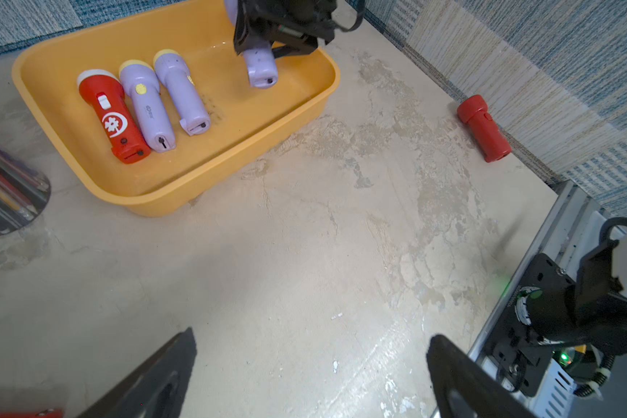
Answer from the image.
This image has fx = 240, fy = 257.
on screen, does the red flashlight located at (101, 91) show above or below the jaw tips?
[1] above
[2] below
[1] above
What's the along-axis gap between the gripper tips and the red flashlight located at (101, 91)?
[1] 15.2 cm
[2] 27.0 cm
[2] 27.0 cm
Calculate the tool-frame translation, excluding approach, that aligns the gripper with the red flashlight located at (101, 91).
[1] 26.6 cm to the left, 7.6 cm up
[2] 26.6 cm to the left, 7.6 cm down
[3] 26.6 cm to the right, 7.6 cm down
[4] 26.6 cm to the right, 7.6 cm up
[1] 26.6 cm to the left, 7.6 cm up
